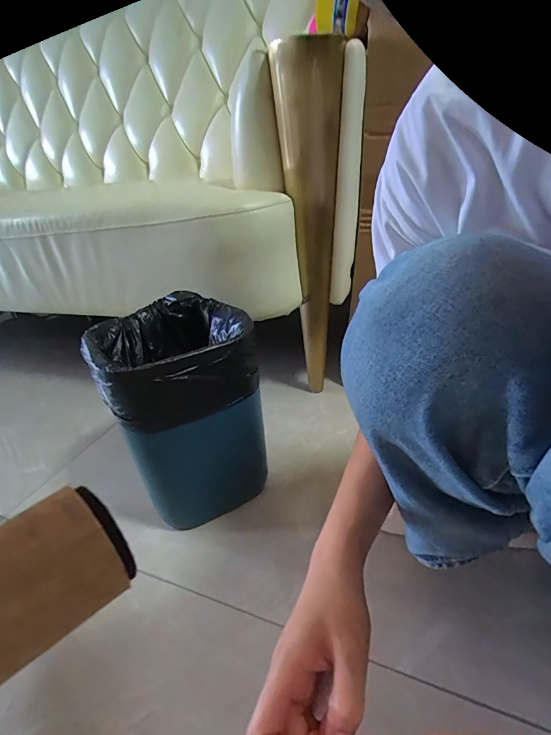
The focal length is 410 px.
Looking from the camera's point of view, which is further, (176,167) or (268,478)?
(176,167)

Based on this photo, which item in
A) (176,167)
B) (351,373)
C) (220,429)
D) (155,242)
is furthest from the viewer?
(176,167)

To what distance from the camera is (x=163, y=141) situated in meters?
1.147

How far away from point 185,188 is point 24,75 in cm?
61.2

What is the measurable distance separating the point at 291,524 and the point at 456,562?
0.235 meters

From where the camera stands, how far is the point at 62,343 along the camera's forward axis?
4.482 ft

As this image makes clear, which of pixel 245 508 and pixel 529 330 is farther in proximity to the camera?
pixel 245 508

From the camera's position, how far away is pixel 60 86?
1222 mm

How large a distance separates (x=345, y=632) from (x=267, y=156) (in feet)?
2.149

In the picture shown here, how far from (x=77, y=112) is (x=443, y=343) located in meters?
1.426

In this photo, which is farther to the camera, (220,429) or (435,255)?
(220,429)

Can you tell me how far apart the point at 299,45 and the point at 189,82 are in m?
0.710

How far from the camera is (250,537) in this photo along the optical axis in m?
0.589

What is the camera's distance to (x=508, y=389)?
189 mm

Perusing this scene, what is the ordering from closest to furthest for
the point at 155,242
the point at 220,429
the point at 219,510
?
1. the point at 220,429
2. the point at 219,510
3. the point at 155,242

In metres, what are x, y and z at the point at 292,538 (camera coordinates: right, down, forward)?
(0.025, 0.247, 0.587)

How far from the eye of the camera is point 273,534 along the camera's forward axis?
1.946 feet

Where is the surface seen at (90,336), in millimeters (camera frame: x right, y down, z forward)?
(-253, -42, 558)

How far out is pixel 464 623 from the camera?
445 millimetres

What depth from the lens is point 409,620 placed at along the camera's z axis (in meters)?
0.452

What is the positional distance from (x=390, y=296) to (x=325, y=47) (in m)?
0.531

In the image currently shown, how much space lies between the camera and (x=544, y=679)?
1.285 feet

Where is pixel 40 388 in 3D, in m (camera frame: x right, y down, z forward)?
(-0.586, 0.051, 1.014)
